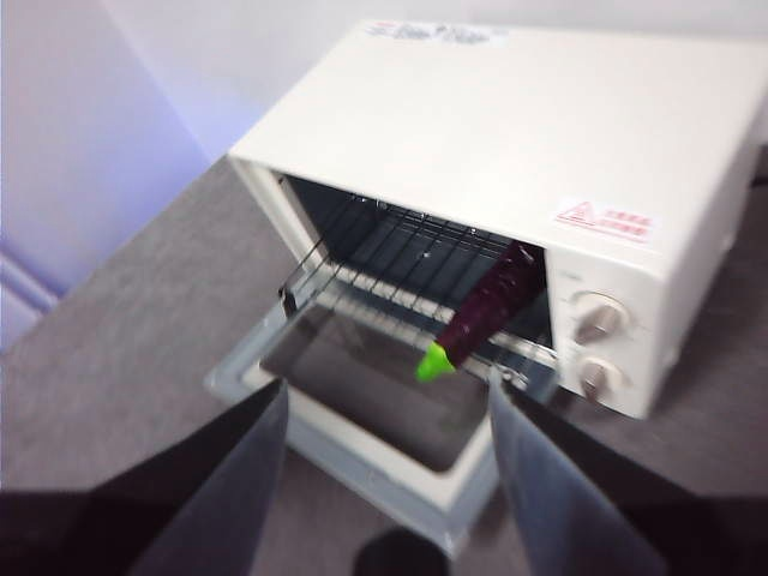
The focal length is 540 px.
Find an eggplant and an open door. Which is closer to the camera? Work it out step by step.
Eggplant: at (491, 304), depth ≈ 40.8 cm
Open door: at (361, 414), depth ≈ 50.4 cm
Compare the depths: 40.8 < 50.4
Answer: eggplant
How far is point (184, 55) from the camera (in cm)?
110.5
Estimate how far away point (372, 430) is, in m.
0.492
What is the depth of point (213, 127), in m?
1.289
